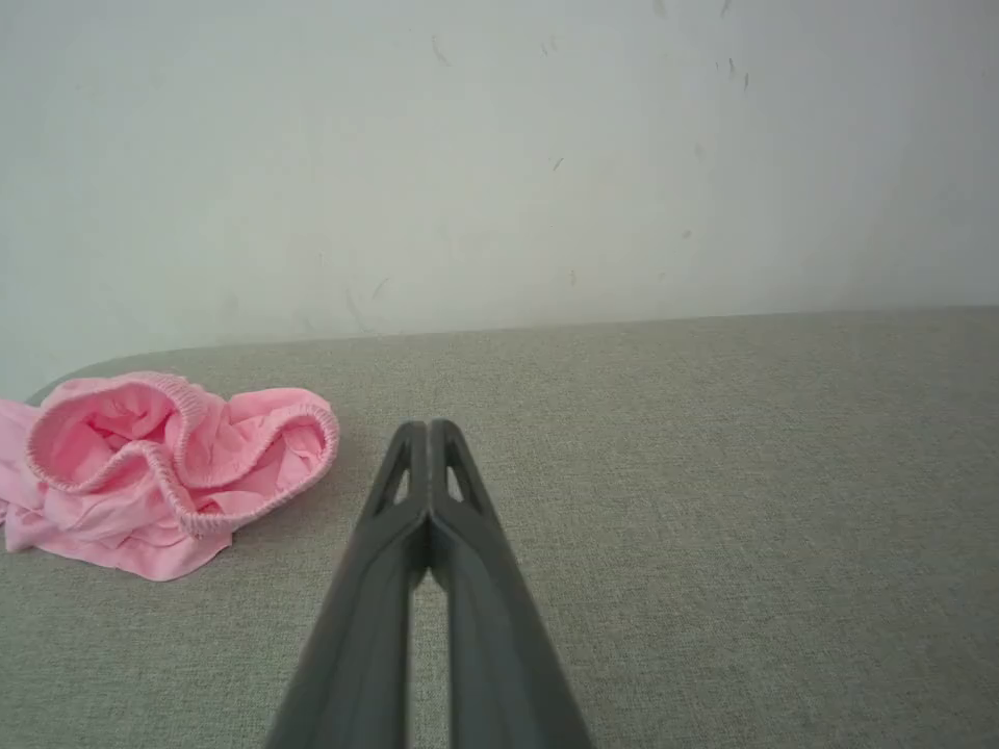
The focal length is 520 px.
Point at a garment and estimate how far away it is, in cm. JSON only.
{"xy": [137, 473], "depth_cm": 25.6}
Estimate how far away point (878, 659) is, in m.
0.208
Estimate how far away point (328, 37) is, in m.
0.467
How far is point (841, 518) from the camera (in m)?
0.263
